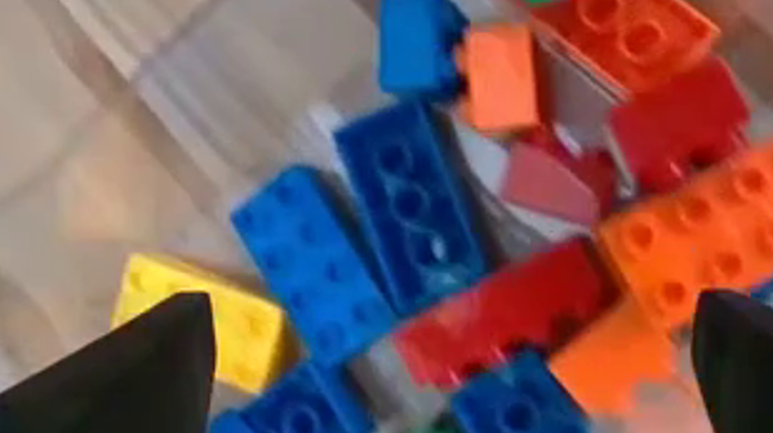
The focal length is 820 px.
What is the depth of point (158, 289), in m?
0.297
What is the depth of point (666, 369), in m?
0.230
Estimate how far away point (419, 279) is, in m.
0.263
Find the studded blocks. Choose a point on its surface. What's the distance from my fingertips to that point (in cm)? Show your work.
Where the fingertips would meet: pixel (463, 325), depth ≈ 10.9 cm
Studded blocks: pixel (416, 221), depth ≈ 25.6 cm
Ahead = object depth - fingertip depth = 25.6 - 10.9 = 14.7 cm
Right of the fingertips ≈ -0.1 cm
Down from the fingertips ≈ -0.8 cm
Distance = √(ahead² + right² + down²) = √(14.7² + (-0.1)² + (-0.8)²) = 14.7 cm
